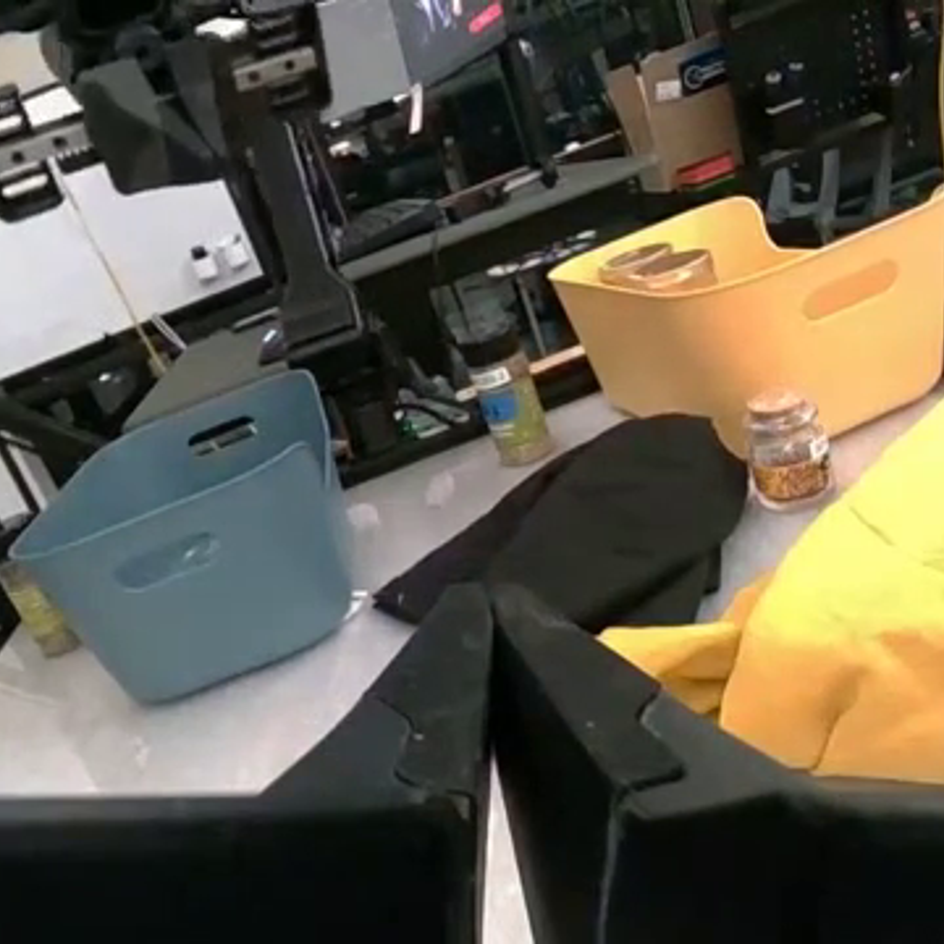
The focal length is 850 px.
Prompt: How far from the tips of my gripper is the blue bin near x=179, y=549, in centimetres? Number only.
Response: 38.3

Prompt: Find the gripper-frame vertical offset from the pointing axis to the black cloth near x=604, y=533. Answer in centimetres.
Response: down: 12.7

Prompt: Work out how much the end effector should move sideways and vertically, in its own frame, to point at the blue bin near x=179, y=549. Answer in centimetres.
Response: left: 14.1 / down: 14.7

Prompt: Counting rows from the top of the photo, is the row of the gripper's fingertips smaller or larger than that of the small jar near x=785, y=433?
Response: larger

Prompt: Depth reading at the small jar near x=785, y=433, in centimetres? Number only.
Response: 44.9

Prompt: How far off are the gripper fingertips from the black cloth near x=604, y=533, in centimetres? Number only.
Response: 33.9

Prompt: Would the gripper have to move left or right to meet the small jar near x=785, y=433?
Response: right

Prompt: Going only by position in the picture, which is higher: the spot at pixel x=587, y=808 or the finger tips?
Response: the finger tips

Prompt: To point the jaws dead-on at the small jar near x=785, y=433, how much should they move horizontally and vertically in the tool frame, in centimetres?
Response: right: 18.4 / down: 8.3

